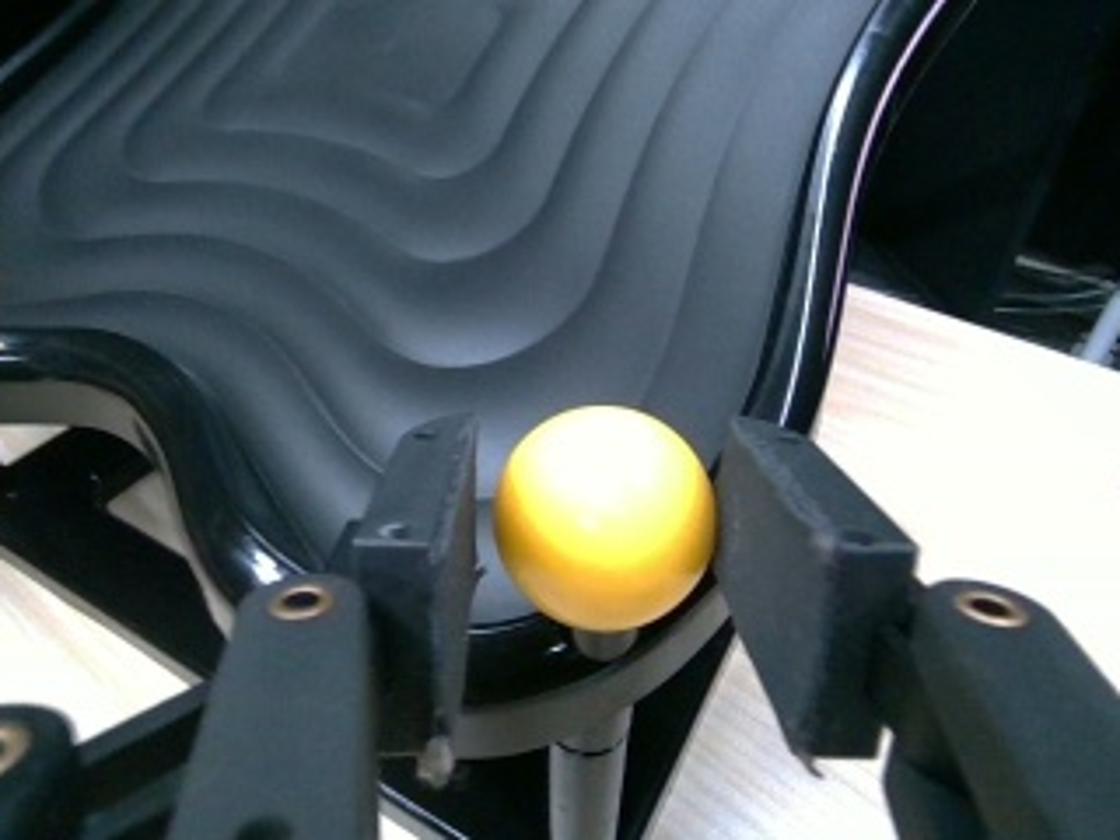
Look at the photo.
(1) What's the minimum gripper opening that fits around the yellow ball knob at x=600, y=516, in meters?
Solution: ~0.027 meters
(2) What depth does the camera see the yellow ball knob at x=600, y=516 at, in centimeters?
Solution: ~8.5 centimeters
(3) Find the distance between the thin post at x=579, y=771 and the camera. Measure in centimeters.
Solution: ~12.3 centimeters
